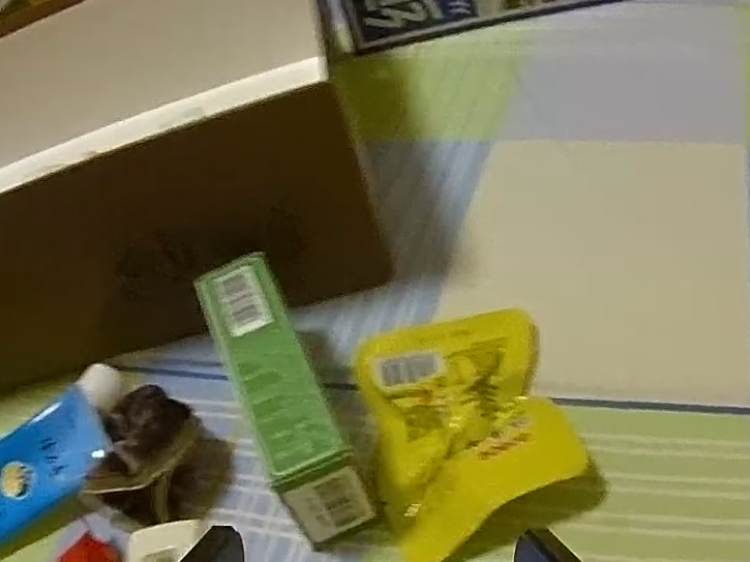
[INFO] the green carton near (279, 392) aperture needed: 0.03 meters
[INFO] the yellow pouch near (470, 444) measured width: 0.07 meters
